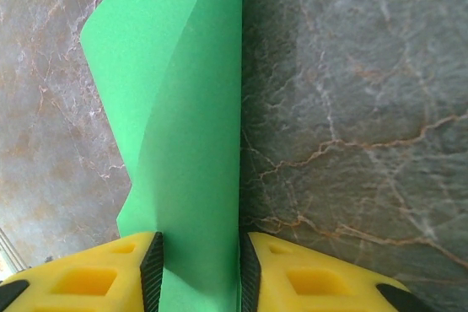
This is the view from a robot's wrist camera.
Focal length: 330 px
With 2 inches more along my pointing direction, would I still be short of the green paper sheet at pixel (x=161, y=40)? No.
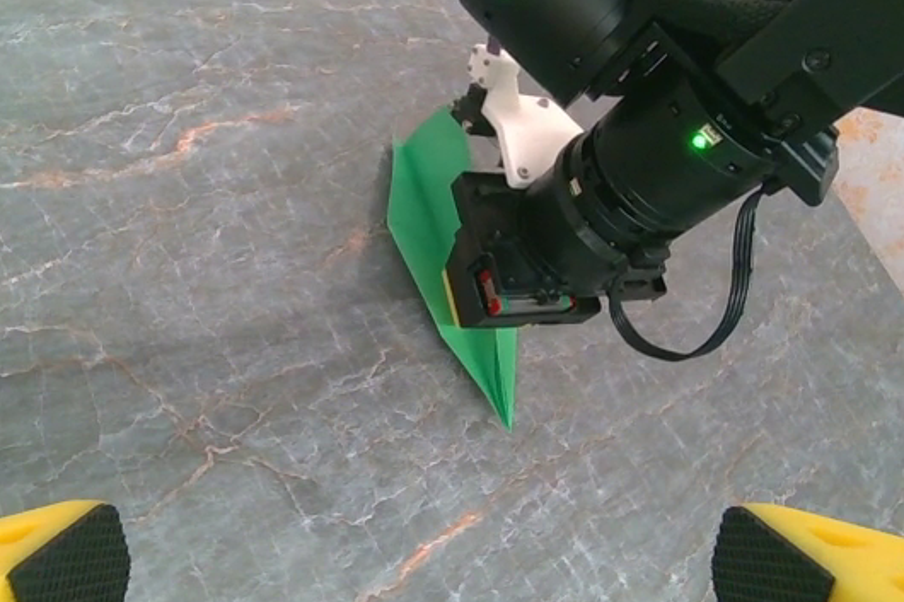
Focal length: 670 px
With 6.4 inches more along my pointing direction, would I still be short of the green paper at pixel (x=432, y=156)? Yes.
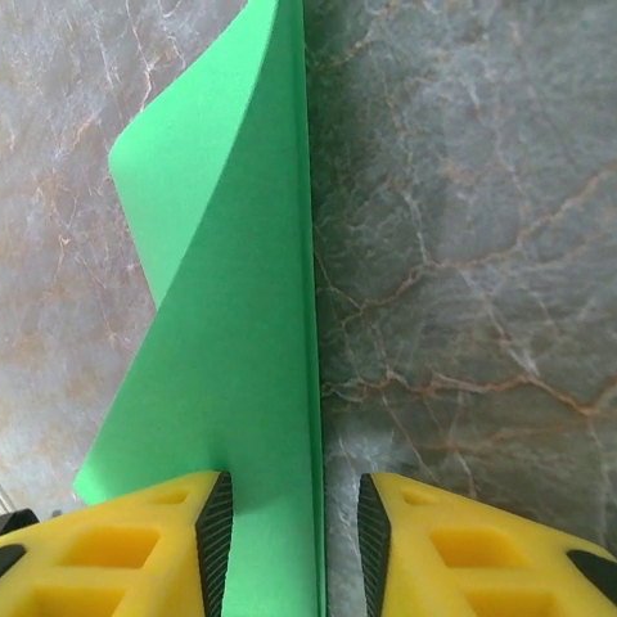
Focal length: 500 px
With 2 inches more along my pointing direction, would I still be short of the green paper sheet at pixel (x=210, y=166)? No.
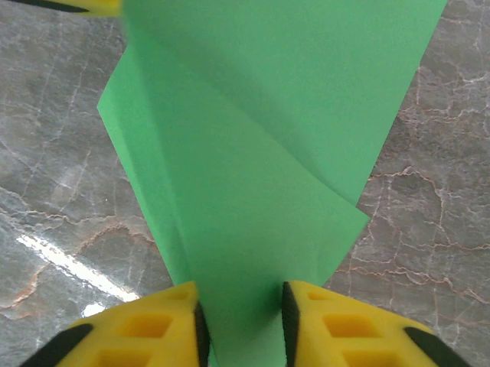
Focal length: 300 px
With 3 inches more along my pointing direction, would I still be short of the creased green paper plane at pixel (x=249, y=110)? No.
